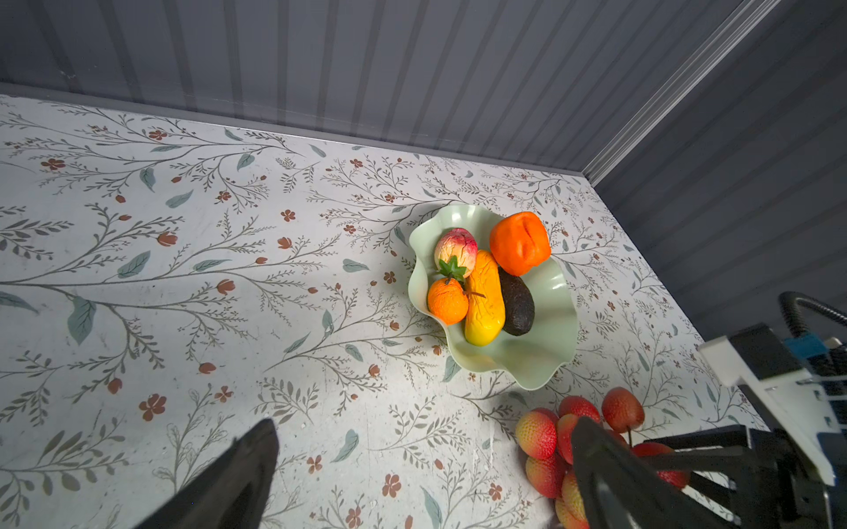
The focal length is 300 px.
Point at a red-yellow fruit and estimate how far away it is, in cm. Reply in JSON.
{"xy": [545, 471], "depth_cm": 28.5}
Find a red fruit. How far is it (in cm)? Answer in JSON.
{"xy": [622, 406], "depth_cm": 28.7}
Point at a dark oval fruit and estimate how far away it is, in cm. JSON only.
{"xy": [519, 302], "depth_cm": 36.0}
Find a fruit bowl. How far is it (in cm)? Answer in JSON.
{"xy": [530, 355], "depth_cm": 34.4}
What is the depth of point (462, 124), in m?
0.575
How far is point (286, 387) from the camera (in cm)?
26.6
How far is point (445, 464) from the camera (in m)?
0.283
